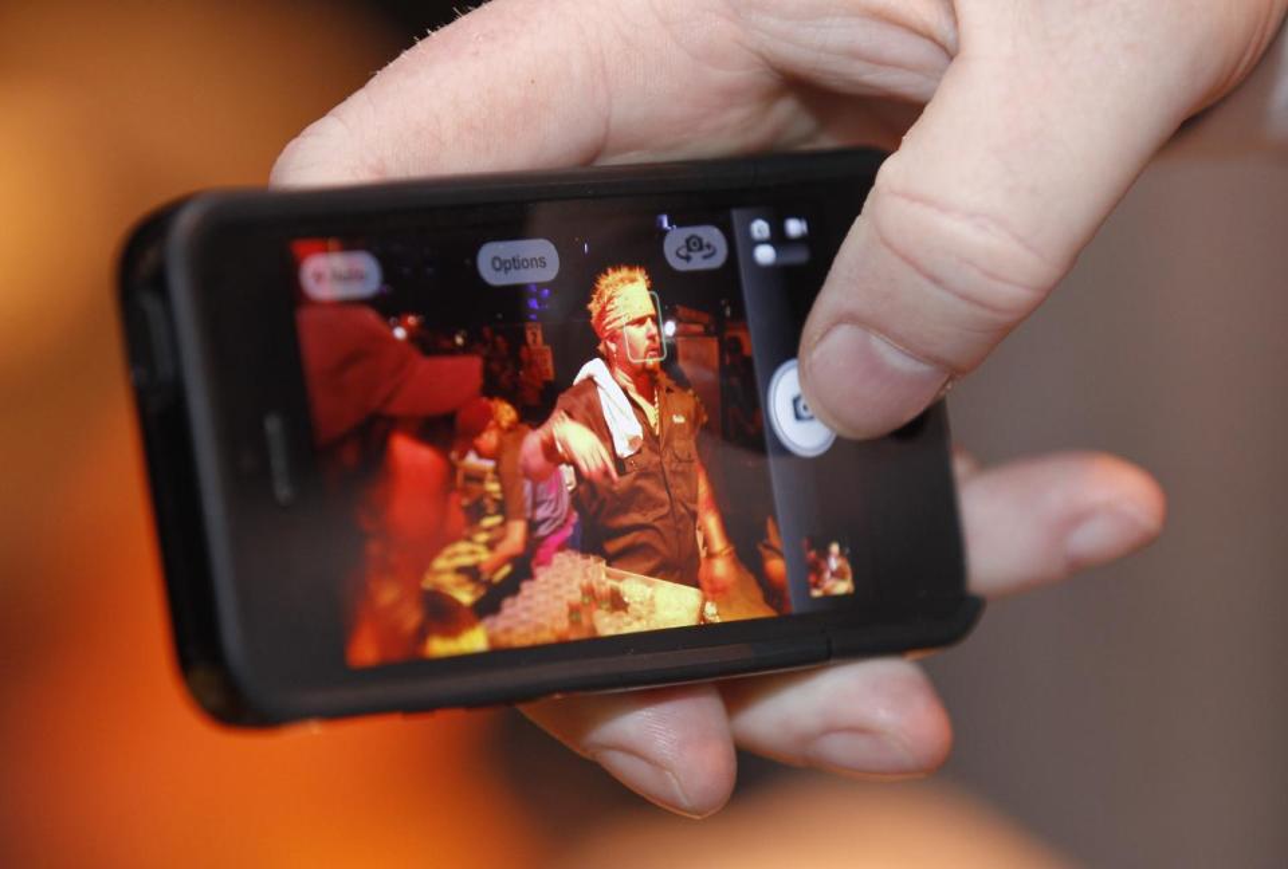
The black phone case measures 6.5cm across.
In reality, the smartphone is 6.5cm wide.
The straight-line distance between the smartphone at (517, 439) and the black phone case at (502, 673) is 2.9cm.
The true width of the phone screen is 5.5cm.
The z-distance from the camera to the phone screen is 24.2cm.
